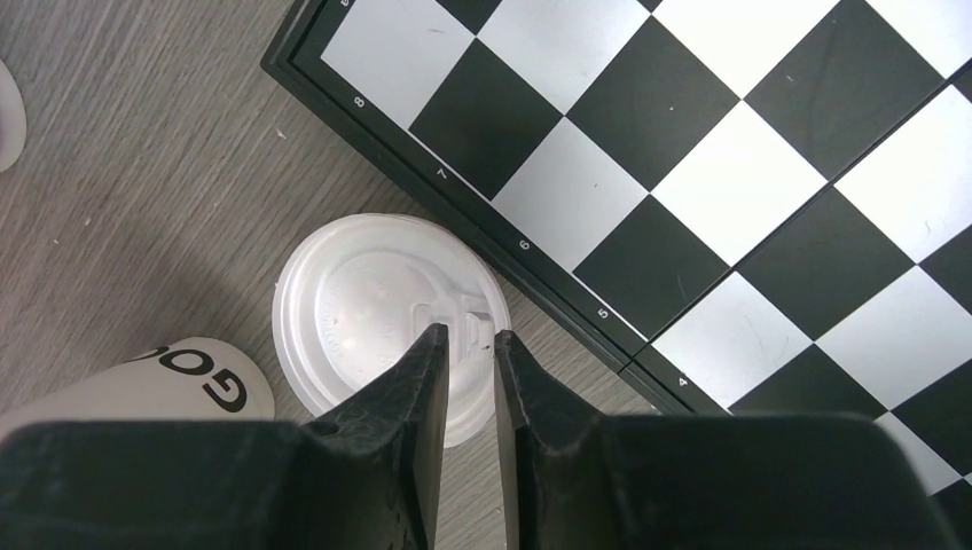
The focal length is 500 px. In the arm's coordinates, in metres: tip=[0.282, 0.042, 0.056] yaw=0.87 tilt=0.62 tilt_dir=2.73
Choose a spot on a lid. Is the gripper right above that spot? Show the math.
Lid: at (383, 277)
Going straight down, the gripper lands at: (486, 310)
Offset right in the image ≈ -0.037 m
Offset up in the image ≈ 0.011 m
Image right, in the arm's axes = (cos(yaw), sin(yaw)) = (cos(0.87), sin(0.87)) = (0.645, 0.764)
Image up, in the arm's axes = (-sin(yaw), cos(yaw)) = (-0.764, 0.645)
Move = offset right × image right + offset up × image up = -0.037 × (0.645, 0.764) + 0.011 × (-0.764, 0.645) = (-0.032, -0.021) m
Goal = tip + move = (0.282, 0.042) + (-0.032, -0.021) = (0.250, 0.021) m
Distance to move = √((-0.032)² + (-0.021)²) = 0.038 m
Lined up (within 0.02 m)? 0.038 ≥ 0.02, so no
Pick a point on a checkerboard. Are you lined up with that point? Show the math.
Checkerboard: at (703, 151)
Going straight down, the gripper lands at: (486, 310)
Offset right in the image ≈ 0.066 m
Offset up in the image ≈ 0.055 m
Image right, in the arm's axes = (cos(yaw), sin(yaw)) = (cos(0.87), sin(0.87)) = (0.645, 0.764)
Image up, in the arm's axes = (-sin(yaw), cos(yaw)) = (-0.764, 0.645)
Move = offset right × image right + offset up × image up = 0.066 × (0.645, 0.764) + 0.055 × (-0.764, 0.645) = (0.001, 0.086) m
Goal = tip + move = (0.282, 0.042) + (0.001, 0.086) = (0.283, 0.128) m
Distance to move = √(0.001² + 0.086²) = 0.086 m
Lined up (within 0.02 m)? 0.086 ≥ 0.02, so no
